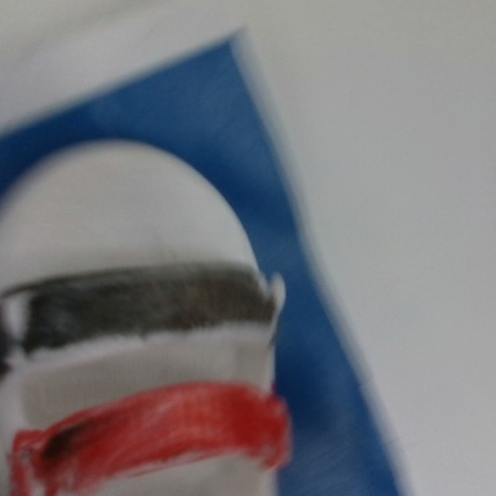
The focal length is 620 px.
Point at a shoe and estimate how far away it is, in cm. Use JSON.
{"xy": [117, 318], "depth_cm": 12.2}
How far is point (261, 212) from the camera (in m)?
0.15
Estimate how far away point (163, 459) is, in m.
0.12
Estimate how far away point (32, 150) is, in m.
0.13
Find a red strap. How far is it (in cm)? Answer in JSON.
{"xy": [182, 425], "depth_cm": 12.2}
